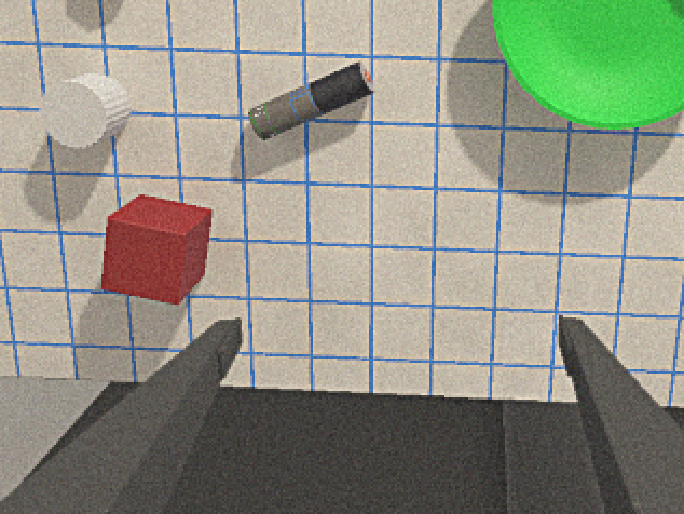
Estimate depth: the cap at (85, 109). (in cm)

That's 40.9 cm.

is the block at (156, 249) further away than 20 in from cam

No.

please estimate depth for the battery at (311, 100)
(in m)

Roughly 0.395 m.

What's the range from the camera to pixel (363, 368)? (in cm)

Estimated at 46.9 cm.

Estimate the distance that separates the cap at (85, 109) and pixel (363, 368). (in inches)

About 8.3 in, straight-line.

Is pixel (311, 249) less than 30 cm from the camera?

No.

